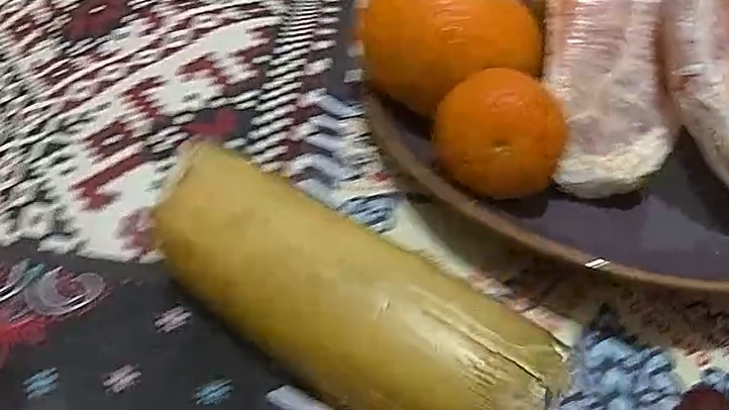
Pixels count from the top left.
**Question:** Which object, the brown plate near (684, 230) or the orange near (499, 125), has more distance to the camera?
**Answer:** the brown plate

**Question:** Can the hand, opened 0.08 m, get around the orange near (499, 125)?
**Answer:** yes

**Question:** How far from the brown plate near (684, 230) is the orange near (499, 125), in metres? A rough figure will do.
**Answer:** 0.07 m

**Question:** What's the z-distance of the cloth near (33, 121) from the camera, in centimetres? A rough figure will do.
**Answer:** 17 cm

